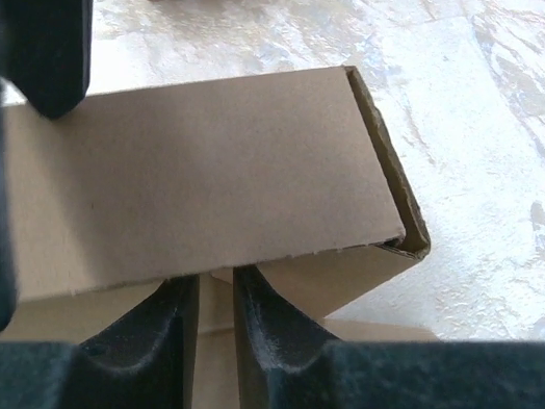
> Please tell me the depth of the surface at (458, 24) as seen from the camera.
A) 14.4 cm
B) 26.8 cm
B)
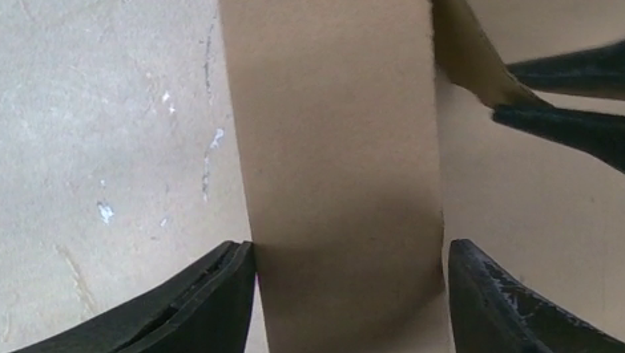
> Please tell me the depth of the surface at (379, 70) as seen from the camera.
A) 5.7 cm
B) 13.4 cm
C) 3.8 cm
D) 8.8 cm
B)
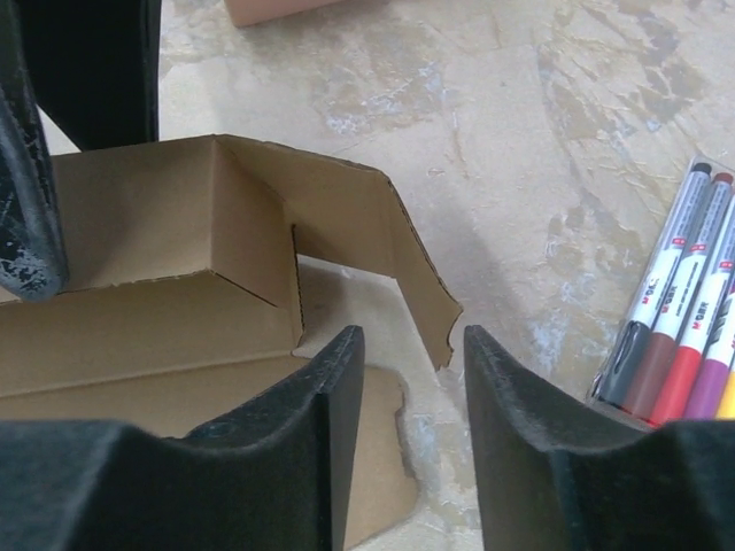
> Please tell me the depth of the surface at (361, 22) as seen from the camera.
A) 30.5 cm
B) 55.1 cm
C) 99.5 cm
A)
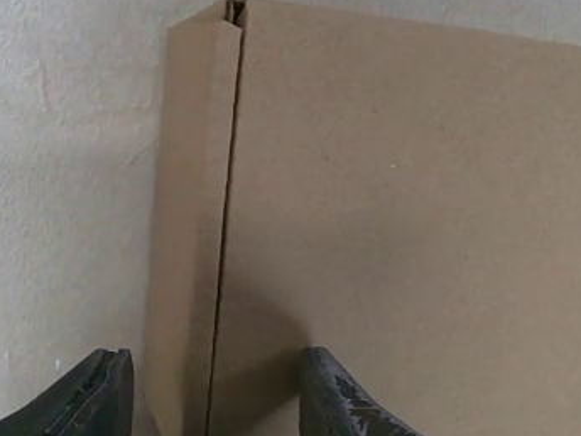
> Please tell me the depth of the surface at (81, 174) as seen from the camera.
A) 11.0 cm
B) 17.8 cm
B)
